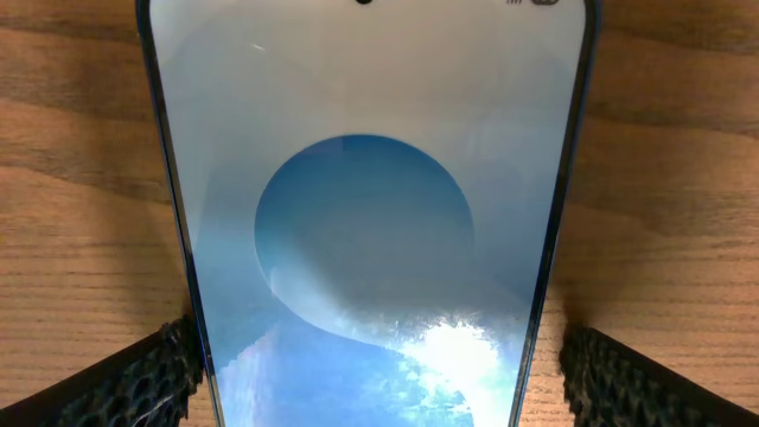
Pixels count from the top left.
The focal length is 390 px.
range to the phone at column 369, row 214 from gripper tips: 4.0 centimetres.
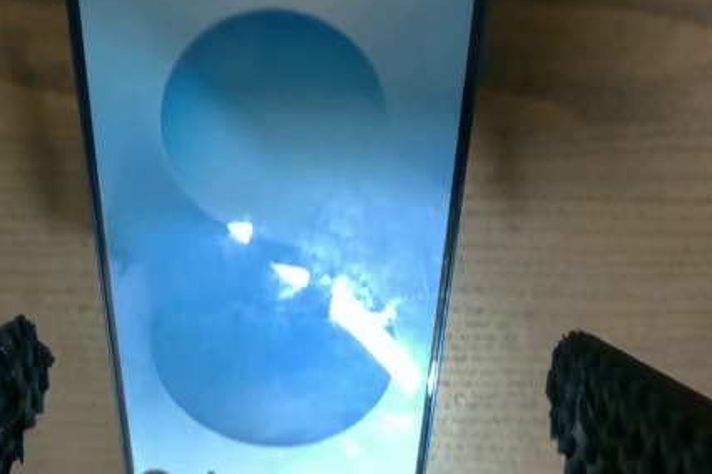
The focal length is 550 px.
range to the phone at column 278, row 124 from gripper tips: 4.4 centimetres.
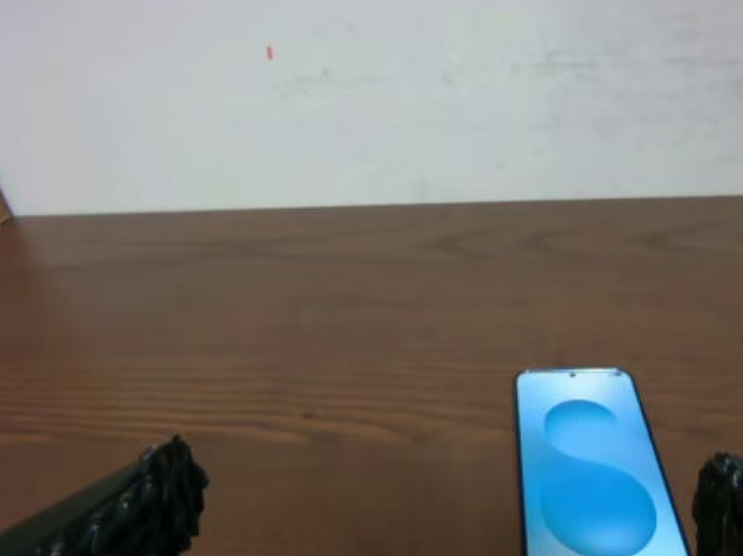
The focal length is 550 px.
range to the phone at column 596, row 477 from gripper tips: 21.1 centimetres.
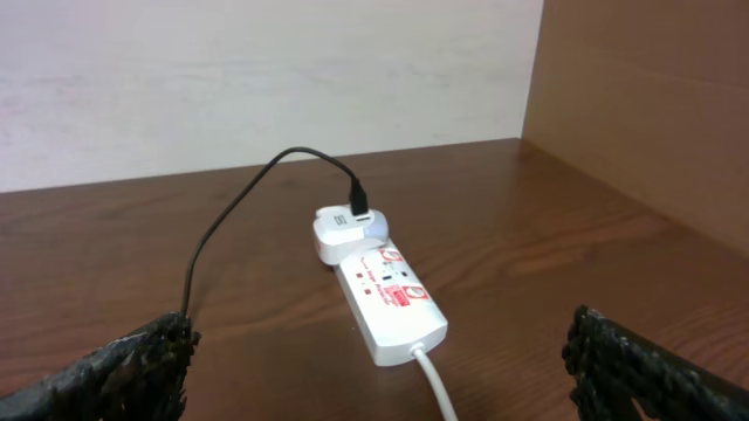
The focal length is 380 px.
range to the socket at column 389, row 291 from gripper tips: 22.5 centimetres.
